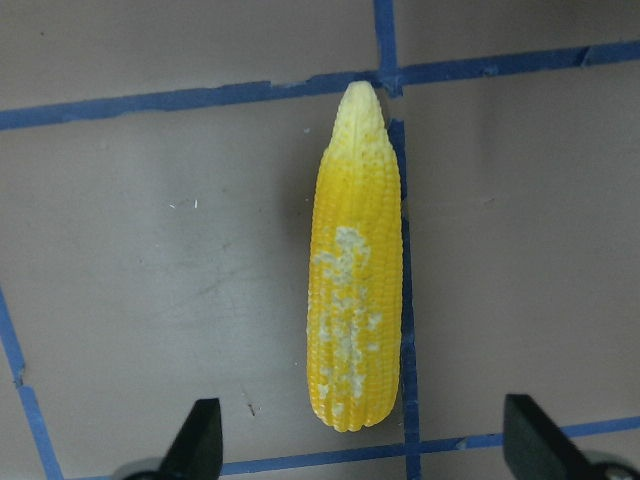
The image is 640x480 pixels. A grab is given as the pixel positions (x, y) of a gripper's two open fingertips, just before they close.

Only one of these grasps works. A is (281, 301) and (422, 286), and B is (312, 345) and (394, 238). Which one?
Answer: A

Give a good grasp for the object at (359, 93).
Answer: [[288, 262], [418, 260]]

